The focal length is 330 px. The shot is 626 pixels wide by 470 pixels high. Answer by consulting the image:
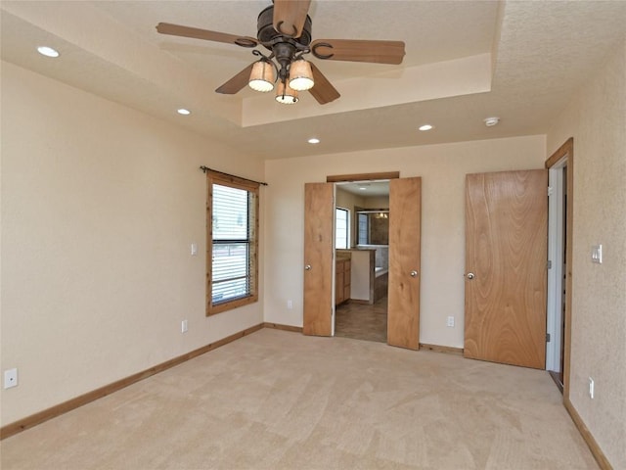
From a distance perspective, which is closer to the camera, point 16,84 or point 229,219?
point 16,84

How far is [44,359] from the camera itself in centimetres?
237

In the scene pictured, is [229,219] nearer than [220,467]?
No

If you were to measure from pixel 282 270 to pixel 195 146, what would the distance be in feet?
6.80

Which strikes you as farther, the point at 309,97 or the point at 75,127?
the point at 309,97

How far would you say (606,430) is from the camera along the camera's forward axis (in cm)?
192

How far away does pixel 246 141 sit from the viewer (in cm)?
393

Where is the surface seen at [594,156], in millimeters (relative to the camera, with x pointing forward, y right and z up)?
(2191, 1862, 521)

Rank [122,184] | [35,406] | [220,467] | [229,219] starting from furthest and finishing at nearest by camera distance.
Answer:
[229,219], [122,184], [35,406], [220,467]

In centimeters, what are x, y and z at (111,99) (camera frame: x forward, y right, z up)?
(275, -168, 112)

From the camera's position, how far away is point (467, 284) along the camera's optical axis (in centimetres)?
369

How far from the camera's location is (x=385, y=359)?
11.8 ft

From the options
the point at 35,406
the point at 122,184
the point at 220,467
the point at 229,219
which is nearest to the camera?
the point at 220,467

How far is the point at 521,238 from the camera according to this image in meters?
3.46

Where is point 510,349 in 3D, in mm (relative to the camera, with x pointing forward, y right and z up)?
(3488, 2077, -1201)

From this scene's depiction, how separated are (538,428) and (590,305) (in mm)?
927

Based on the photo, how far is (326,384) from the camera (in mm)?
2975

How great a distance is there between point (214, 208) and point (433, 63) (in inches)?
108

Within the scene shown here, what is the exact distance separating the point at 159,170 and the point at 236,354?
212cm

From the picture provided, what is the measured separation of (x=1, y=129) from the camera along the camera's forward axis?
214 centimetres

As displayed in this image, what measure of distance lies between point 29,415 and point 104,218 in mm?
1475

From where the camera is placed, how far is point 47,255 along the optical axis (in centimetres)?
239

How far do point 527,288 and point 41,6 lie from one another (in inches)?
175
